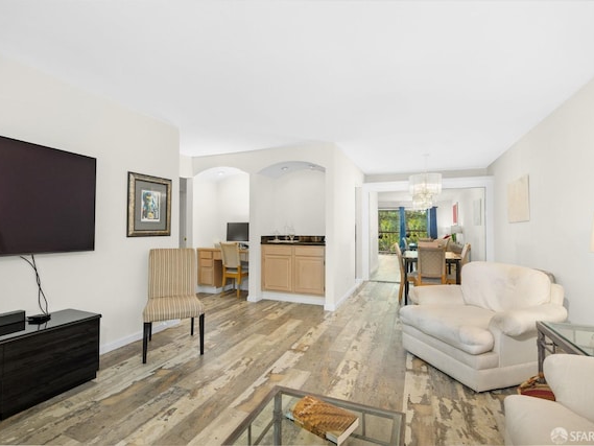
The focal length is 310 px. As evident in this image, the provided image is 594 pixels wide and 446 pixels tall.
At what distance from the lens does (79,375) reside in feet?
7.46

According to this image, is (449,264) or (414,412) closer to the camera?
(414,412)

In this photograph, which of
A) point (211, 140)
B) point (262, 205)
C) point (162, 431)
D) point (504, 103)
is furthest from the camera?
point (262, 205)

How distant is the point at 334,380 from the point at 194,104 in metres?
2.81

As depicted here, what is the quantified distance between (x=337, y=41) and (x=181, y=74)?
1.27m

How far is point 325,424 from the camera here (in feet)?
4.52

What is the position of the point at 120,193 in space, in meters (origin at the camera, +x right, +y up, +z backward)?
(-1.76, 0.29, -3.07)

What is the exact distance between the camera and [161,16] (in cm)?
177

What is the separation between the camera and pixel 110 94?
9.25 ft

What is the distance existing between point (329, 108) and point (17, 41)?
2474 mm

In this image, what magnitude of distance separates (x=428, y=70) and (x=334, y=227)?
102 inches

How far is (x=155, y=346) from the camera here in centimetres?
311

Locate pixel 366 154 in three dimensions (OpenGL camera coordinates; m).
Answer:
(1.14, 1.13, -5.18)

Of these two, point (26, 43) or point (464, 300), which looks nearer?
point (26, 43)

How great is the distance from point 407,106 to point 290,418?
2.89 meters

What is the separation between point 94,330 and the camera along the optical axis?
2.39m

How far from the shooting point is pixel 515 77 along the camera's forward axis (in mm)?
2588

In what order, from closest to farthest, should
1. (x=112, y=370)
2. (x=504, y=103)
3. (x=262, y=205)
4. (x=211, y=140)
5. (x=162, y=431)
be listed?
(x=162, y=431) < (x=112, y=370) < (x=504, y=103) < (x=211, y=140) < (x=262, y=205)

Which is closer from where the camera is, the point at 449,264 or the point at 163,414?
the point at 163,414

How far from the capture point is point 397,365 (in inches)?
110

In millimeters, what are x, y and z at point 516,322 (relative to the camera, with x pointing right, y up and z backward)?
(1495, -678, -2197)

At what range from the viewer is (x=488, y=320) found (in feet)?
8.70

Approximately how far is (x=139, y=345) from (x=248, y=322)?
50.6 inches
